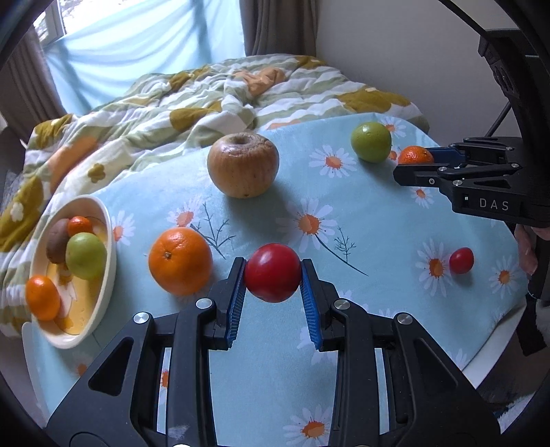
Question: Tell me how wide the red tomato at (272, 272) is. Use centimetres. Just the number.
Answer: 3.0

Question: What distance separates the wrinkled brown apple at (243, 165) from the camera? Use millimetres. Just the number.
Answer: 183

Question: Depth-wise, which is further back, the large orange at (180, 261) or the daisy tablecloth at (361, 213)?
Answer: daisy tablecloth

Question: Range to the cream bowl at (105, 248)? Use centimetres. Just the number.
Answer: 17.5

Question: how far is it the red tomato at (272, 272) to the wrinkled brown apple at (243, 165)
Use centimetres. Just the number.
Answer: 11.0

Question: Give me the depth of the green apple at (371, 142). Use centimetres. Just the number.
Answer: 22.7

